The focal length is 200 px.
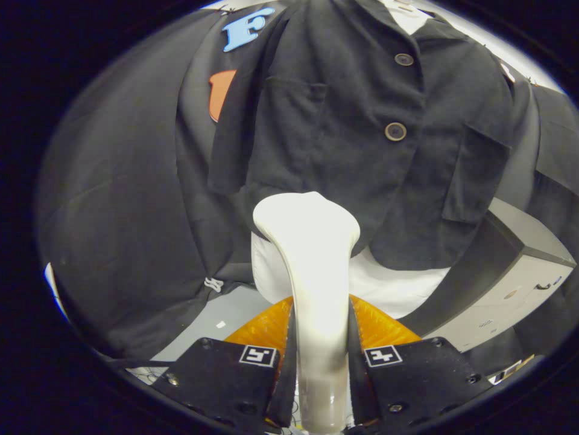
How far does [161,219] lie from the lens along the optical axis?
81.3 cm

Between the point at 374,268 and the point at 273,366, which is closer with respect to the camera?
the point at 273,366

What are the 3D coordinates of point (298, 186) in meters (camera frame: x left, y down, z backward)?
(-0.010, -0.043, -0.238)

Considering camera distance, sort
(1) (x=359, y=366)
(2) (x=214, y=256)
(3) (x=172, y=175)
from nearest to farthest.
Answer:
(1) (x=359, y=366) < (3) (x=172, y=175) < (2) (x=214, y=256)

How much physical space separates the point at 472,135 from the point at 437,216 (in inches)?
5.52

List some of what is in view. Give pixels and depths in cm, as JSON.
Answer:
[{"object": "hanging shirt", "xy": [356, 139], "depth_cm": 19.7}, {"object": "garment steamer", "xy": [311, 254], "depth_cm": 12.7}]

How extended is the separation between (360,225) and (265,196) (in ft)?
0.423

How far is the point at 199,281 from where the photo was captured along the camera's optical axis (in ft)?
4.034

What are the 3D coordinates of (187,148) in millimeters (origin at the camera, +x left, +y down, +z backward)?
(462, -345, -741)

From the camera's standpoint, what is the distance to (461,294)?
23.9 cm

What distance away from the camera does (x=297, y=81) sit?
7.16 inches

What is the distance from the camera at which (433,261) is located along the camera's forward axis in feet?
0.773

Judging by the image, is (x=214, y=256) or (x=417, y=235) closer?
(x=417, y=235)

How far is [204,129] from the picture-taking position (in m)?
0.688

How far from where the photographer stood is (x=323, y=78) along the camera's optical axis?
0.173m

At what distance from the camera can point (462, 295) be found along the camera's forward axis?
0.772 feet

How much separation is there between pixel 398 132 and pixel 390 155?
3.3 cm

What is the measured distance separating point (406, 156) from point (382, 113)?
0.209ft
